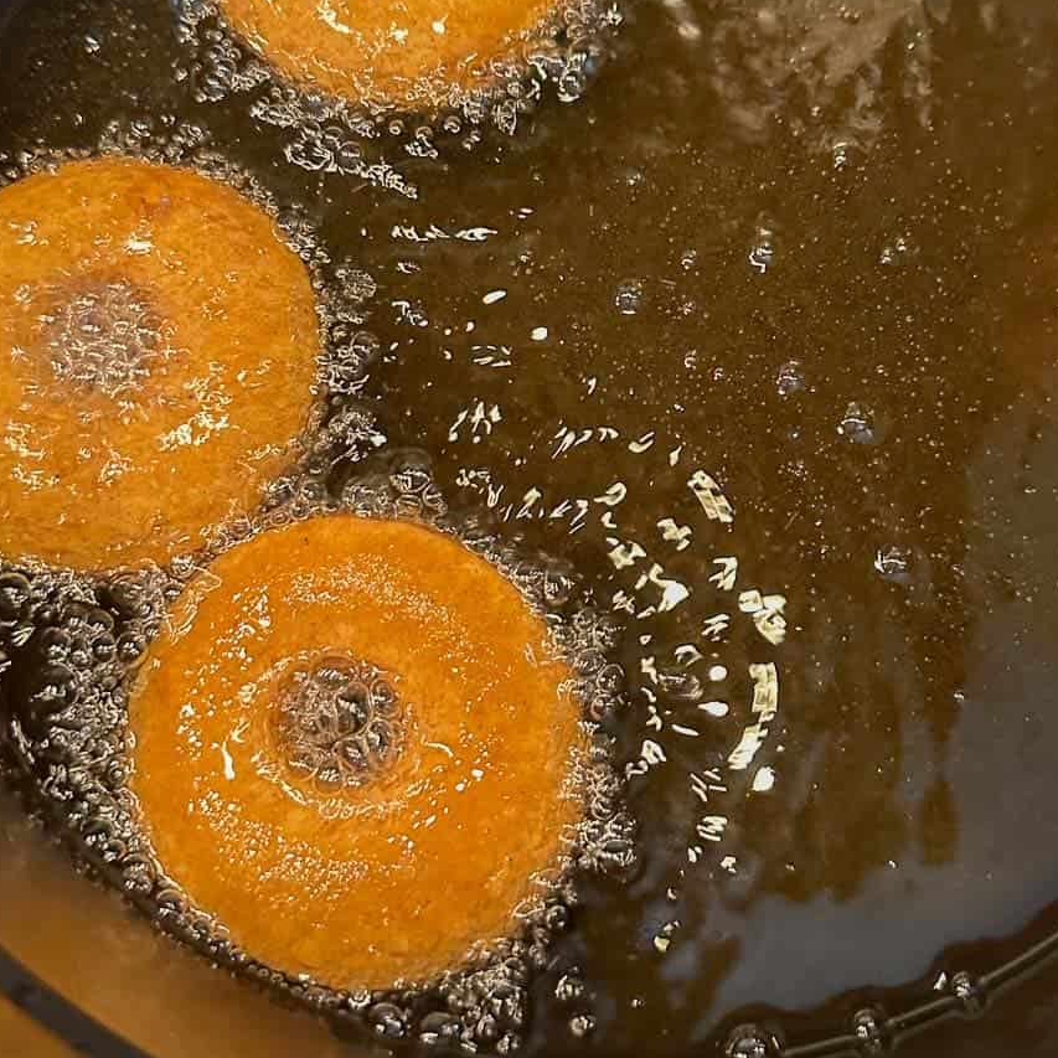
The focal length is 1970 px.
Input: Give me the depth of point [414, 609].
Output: Around 13.6 inches.
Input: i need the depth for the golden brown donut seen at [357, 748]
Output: Around 13.1 inches.
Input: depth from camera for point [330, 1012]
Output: Around 13.3 inches.
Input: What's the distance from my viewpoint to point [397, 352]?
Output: Around 14.7 inches.
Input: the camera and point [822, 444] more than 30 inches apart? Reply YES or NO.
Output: NO.
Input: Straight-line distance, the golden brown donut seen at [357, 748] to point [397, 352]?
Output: Around 3.1 inches.
